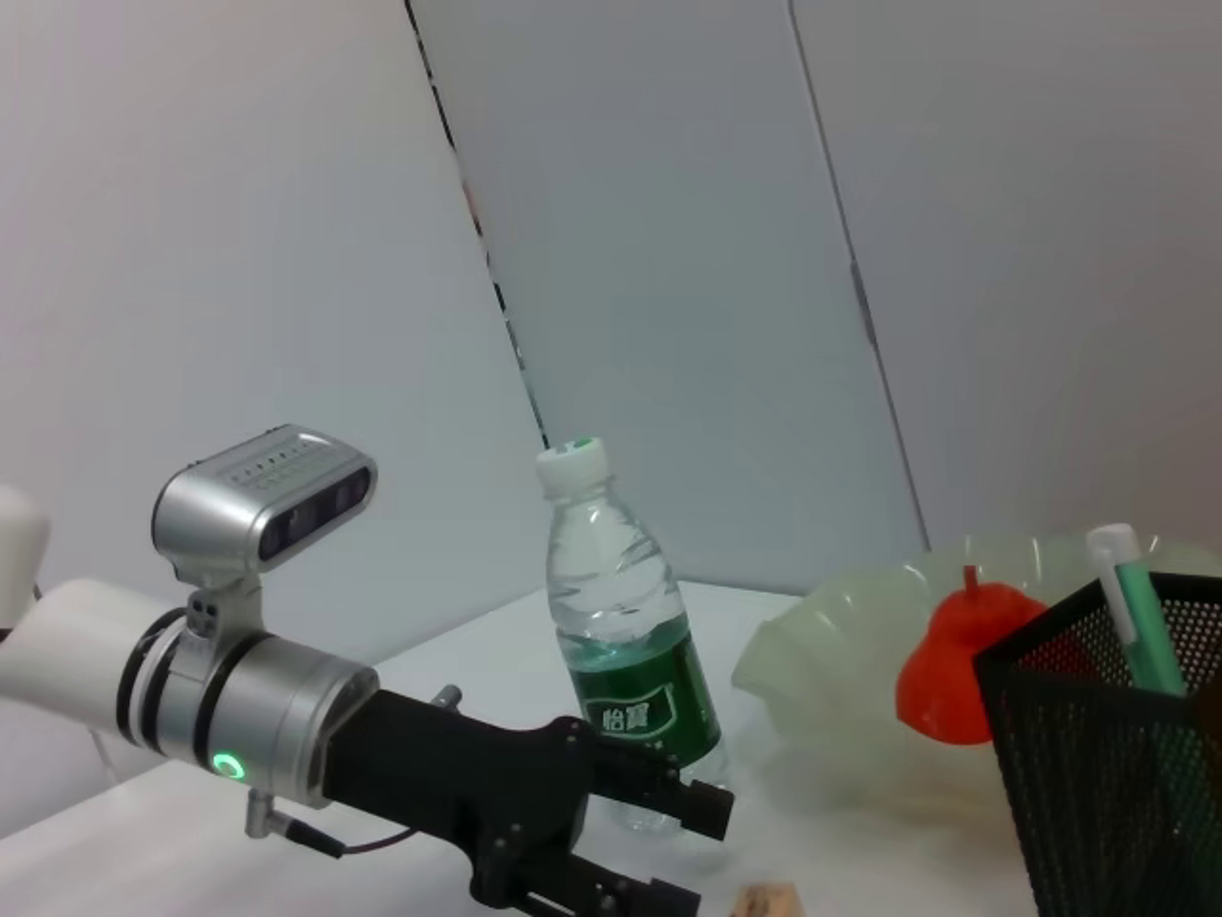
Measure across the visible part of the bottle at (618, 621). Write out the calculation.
Real size ≈ 5.9 cm
Endpoints: (558, 638), (683, 603)
Size in pixels = sqrt((683 - 558)^2 + (638 - 603)^2) = 130 px
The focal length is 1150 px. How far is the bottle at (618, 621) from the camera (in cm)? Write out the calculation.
Distance = focal length * real size / size in pixels = 1150 * 5.9 / 130 = 52.2 cm
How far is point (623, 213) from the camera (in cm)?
80.6
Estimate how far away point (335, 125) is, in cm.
90.7
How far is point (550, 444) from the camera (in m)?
1.008
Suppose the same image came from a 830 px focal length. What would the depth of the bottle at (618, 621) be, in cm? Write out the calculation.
Distance = focal length * real size / size in pixels = 830 * 5.9 / 130 = 37.7 cm
